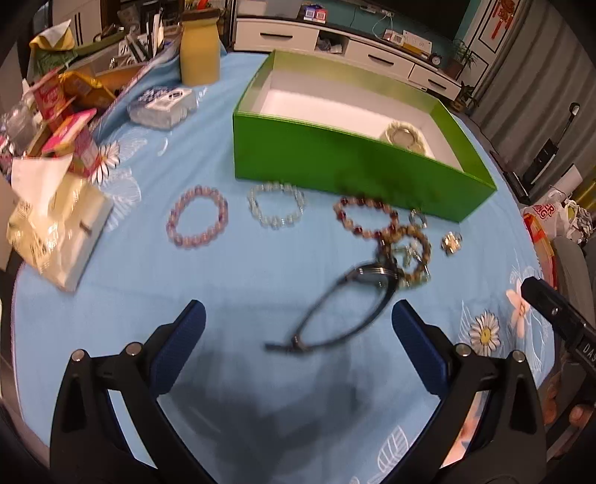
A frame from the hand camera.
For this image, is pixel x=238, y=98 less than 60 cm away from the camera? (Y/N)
Y
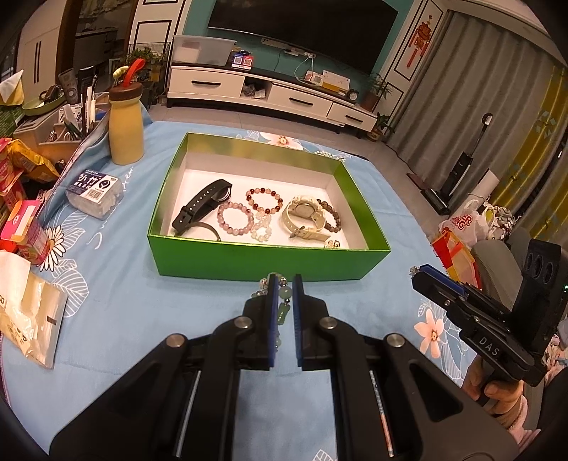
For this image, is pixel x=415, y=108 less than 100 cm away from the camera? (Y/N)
N
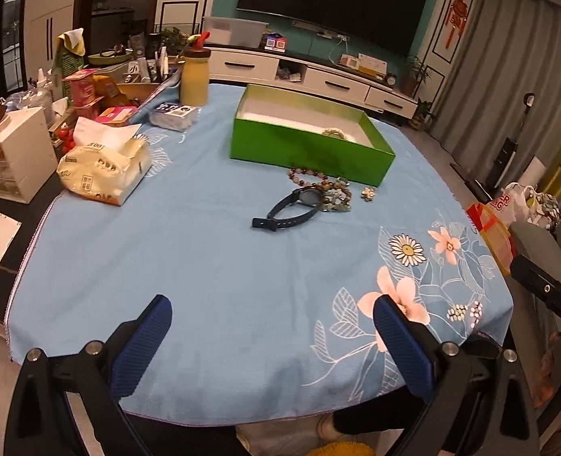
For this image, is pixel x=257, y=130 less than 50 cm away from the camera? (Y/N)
Y
